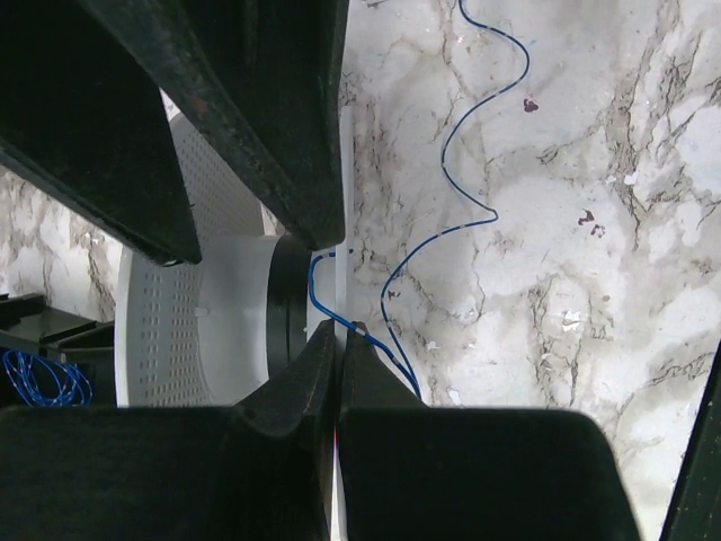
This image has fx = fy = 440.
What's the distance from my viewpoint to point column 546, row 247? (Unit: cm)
28.9

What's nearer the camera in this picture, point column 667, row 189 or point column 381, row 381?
point column 381, row 381

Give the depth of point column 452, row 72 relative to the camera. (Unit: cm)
28.4

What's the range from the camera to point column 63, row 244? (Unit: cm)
37.9

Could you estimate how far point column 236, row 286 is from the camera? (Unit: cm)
18.6

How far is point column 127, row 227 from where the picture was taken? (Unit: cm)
9.9

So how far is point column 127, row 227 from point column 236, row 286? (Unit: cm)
8.9

